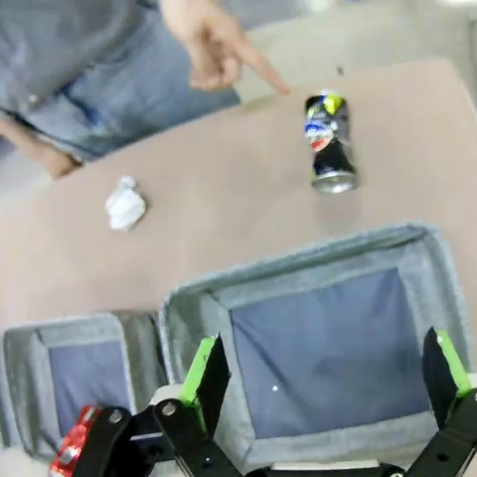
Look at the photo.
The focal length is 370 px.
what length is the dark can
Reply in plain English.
Tip to tip, the dark can measures about 0.118 metres.
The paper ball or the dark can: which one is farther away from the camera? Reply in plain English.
Of the paper ball and the dark can, the one sitting further away is the paper ball.
